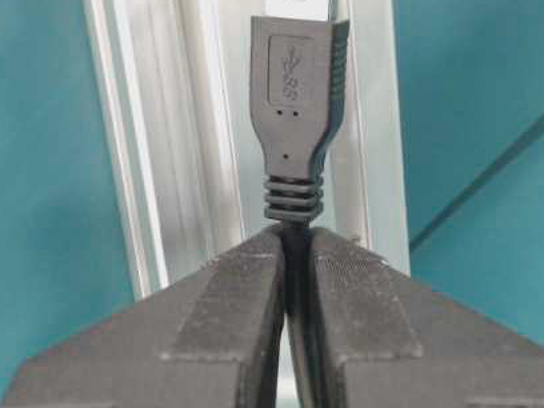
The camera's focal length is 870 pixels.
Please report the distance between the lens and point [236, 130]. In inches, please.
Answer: Around 7.0 in.
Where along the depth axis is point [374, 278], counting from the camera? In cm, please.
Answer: Around 12.0 cm.
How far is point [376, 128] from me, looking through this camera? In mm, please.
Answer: It's 189 mm away.
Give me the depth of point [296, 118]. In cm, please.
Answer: That's 15.1 cm.
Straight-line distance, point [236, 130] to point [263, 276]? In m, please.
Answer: Around 0.061 m, point to point.
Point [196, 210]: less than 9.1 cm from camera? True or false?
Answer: False
